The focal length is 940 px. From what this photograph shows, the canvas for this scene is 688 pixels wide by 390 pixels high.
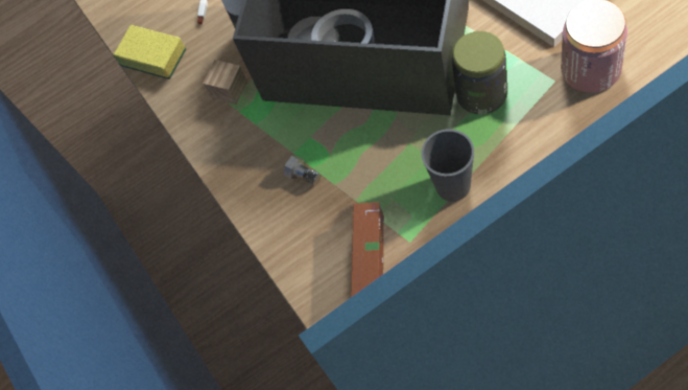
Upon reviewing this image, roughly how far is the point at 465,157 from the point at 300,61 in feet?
0.902

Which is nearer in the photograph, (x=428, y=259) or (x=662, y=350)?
(x=428, y=259)

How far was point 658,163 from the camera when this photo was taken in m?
0.943

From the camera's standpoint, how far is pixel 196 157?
1.469 metres

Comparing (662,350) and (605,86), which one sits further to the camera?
(662,350)

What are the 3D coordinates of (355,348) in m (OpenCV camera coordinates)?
(0.010, 0.134, 0.823)

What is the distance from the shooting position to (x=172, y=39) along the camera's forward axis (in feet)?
5.040

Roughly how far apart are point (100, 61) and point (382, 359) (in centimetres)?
190.1

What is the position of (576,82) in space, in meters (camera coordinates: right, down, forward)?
(0.341, -0.165, 1.377)

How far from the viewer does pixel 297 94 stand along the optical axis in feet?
4.766

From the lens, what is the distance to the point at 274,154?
144.6cm

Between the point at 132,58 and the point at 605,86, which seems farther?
the point at 132,58

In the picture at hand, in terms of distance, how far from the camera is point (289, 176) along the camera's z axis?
4.603 feet

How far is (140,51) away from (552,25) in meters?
0.657

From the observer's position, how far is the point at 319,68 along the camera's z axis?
4.495 ft

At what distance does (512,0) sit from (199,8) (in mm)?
516

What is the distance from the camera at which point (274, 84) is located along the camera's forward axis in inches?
56.59
